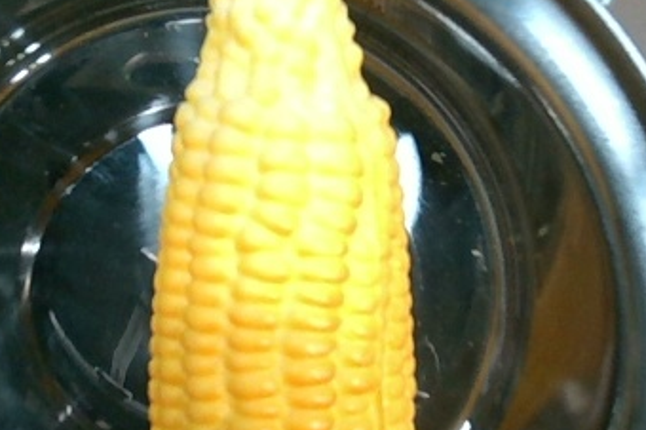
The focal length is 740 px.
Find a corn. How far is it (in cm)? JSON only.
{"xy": [284, 368], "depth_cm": 10.7}
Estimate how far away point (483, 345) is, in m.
0.258
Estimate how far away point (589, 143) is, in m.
0.166
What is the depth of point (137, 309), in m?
0.263
